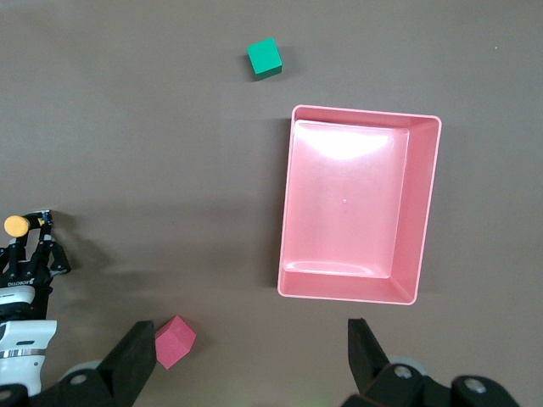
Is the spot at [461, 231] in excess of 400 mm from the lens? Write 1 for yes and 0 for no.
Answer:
1
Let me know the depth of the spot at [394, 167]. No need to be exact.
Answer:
The depth of the spot at [394, 167] is 634 mm.
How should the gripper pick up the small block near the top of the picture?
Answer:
Close the fingers gently on two opposite sides of the block and lift it straight up.
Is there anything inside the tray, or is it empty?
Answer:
The tray looks empty, with only a bright reflection on its inside.
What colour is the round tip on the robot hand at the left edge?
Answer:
The round tip is yellow-orange.
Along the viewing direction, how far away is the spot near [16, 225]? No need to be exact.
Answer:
The distance between the camera and the spot near [16, 225] comes out to 565 mm.
